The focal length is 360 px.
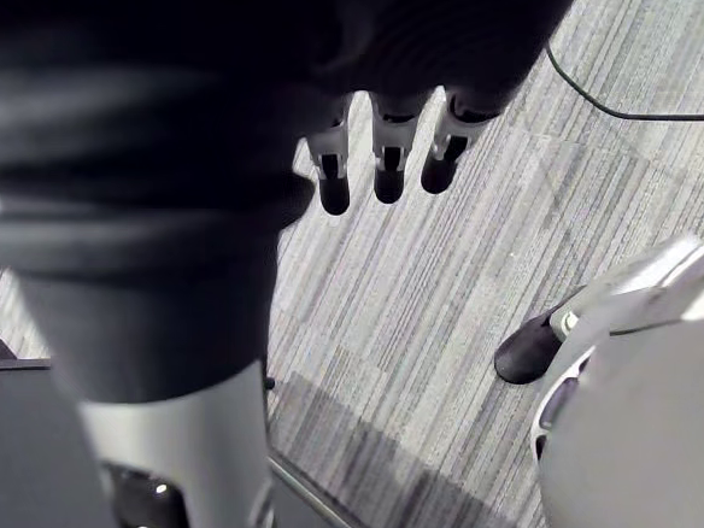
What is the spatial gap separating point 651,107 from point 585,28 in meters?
0.178

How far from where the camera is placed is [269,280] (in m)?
0.067

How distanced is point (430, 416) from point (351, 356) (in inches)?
6.86

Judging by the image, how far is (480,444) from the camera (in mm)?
547

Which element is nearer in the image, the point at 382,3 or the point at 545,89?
the point at 382,3

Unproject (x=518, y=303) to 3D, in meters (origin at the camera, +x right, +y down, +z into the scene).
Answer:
(0.258, 0.061, 0.564)

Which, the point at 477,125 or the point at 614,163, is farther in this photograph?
the point at 614,163

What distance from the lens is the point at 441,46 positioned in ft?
0.214

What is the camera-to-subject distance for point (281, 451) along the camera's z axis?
710 mm

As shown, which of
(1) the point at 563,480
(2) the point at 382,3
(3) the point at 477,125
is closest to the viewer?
(2) the point at 382,3

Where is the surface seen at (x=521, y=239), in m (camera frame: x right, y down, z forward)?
(0.269, -0.039, 0.584)

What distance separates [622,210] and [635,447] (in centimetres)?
52.3

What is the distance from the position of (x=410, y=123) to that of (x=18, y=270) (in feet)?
0.376

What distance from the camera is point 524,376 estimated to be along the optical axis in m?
0.534

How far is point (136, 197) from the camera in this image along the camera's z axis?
4.7 centimetres

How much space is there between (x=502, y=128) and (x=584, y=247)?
0.242 metres

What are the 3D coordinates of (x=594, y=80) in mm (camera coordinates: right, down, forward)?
(386, -292, 593)

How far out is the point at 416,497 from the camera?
0.576 metres

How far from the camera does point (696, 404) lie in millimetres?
124

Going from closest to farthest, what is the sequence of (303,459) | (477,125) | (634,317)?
1. (477,125)
2. (634,317)
3. (303,459)

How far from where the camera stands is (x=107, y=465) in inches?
2.52

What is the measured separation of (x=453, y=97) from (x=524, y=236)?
539 millimetres

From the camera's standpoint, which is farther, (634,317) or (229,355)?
(634,317)
